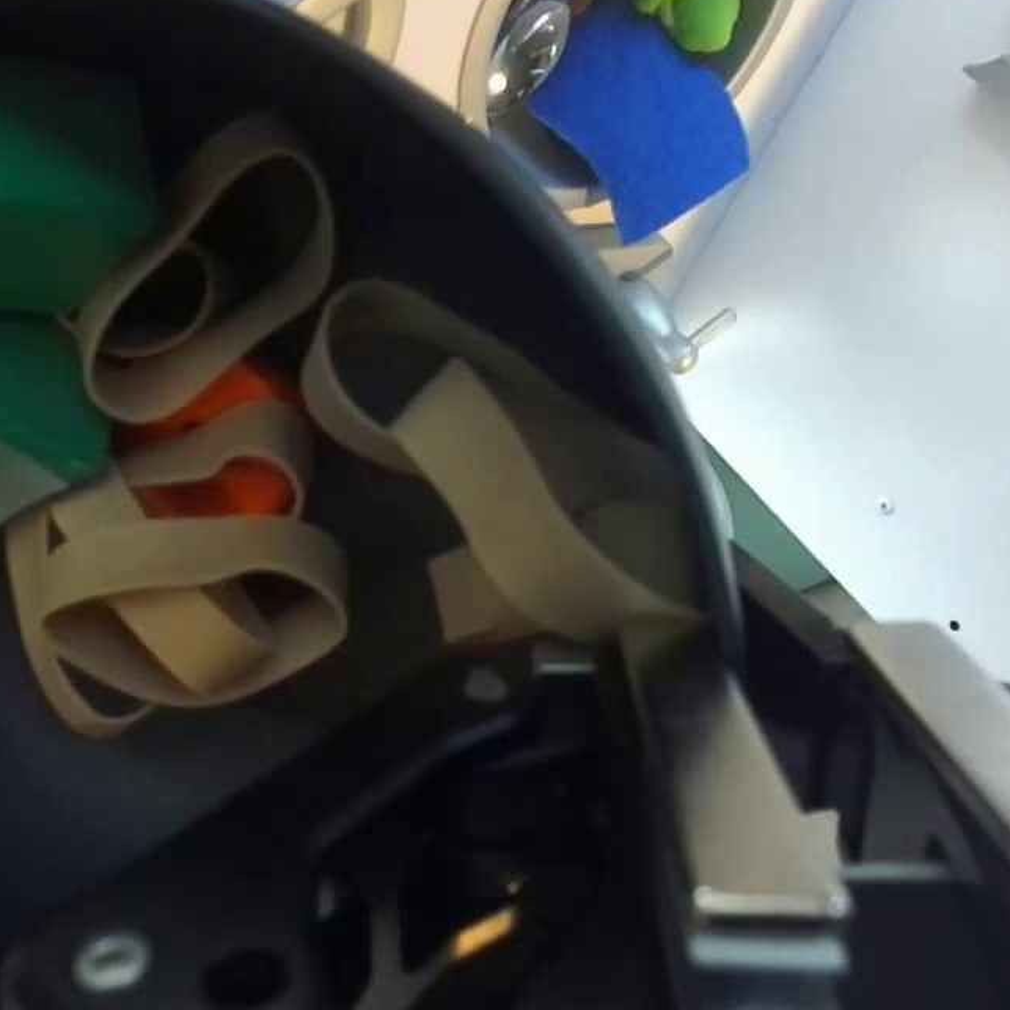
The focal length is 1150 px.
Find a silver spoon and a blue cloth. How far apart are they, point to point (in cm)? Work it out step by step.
Silver spoon: pixel (531, 41), depth: about 42.6 cm
Blue cloth: pixel (630, 101), depth: about 46.3 cm
Difference across the image: about 4.3 cm
Depth difference = 46.3 - 42.6 = 3.7 cm
Total distance = sqrt(difference across the image^2 + depth difference^2) = sqrt(4.3^2 + 3.7^2) = 5.7 cm
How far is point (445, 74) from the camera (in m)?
0.391
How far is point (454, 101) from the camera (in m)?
0.403
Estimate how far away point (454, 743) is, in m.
0.106
